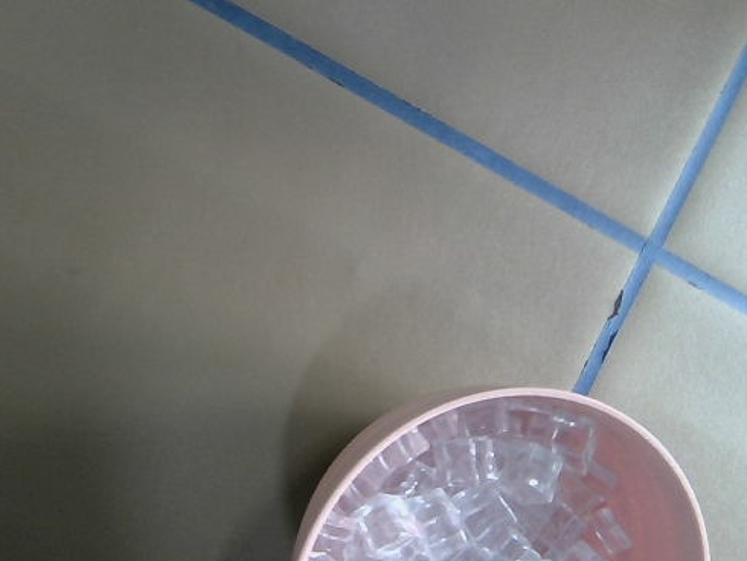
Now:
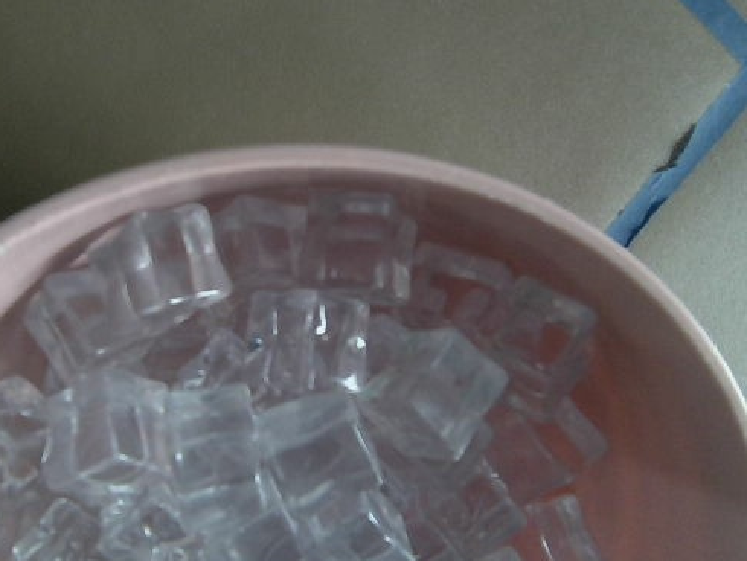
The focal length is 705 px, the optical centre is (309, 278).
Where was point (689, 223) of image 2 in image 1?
[633, 341]
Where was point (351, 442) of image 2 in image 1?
[498, 505]
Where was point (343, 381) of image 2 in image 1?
[488, 476]
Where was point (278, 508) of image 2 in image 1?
[469, 544]
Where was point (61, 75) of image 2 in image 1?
[297, 345]
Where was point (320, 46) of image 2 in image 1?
[422, 299]
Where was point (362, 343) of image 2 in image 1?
[492, 456]
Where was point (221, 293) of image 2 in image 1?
[424, 448]
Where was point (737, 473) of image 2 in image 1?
[673, 482]
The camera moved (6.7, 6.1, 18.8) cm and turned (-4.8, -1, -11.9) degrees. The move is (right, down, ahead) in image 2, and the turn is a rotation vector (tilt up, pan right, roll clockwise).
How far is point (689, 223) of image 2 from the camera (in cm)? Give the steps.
Same point in image 1: (633, 341)
Lens distortion: small
Without the rotation = (633, 341) rotated by (4.8, 1, 11.9) degrees = (631, 349)
Shift in y = 349 − 223 = 126 px
Pixels from centre = 349 − 278 = 71 px
Depth = (focal length × move down − pixels from centre × move ahead) / shift = (705 × 6.1 − 71 × 18.8) / 126 = (4300.5 − 1334.8) / 126 = 2965.7 / 126 = 23.5 cm
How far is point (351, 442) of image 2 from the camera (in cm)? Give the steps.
Same point in image 1: (498, 505)
Lens distortion: small
Without the rotation = (498, 505) rotated by (4.8, 1, 11.9) degrees = (462, 477)
Shift in x = 462 − 351 = 111 px
Pixels from centre = 462 − 309 = 153 px
Depth = (focal length × move right − pixels from centre × move ahead) / shift = (705 × 6.7 − 153 × 18.8) / 111 = (4723.5 − 2876.4) / 111 = 1847.1 / 111 = 16.6 cm
